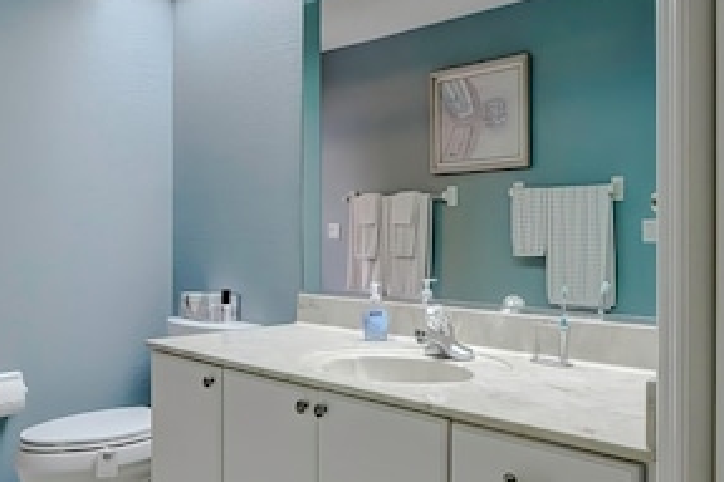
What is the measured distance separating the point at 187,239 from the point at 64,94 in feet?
2.42

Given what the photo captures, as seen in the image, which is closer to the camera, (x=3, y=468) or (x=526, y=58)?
(x=526, y=58)

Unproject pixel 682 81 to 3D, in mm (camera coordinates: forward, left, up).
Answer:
(954, -455, 226)

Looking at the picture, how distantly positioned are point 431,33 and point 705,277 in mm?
1494

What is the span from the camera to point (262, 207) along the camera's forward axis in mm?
2759

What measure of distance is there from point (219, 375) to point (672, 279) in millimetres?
1315

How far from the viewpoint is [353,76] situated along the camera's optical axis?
2.47 metres

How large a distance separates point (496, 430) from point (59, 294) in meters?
2.18

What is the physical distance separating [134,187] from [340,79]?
1.14 meters

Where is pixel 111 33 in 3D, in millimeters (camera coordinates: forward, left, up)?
(3084, 1008, 857)

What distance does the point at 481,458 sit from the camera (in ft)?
4.26

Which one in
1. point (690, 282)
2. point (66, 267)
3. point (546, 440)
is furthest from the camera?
point (66, 267)

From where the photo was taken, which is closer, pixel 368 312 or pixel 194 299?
pixel 368 312

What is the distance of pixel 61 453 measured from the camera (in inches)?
92.0

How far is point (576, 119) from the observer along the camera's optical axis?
183 cm

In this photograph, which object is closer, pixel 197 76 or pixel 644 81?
pixel 644 81

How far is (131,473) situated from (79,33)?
172cm

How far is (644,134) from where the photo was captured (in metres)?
1.67

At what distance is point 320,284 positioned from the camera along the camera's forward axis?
2547 millimetres

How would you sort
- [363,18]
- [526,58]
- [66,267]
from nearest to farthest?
[526,58]
[363,18]
[66,267]

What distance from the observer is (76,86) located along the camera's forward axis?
117 inches

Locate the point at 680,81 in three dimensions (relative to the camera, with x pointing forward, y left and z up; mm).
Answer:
(955, -452, 226)

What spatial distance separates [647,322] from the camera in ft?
5.41
